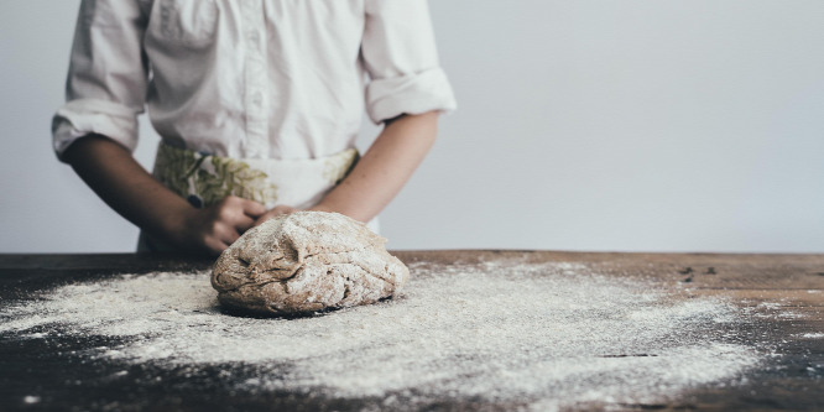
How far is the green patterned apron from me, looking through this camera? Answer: 1.61 metres
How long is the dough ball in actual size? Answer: 0.22 metres
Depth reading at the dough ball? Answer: 1.25 metres
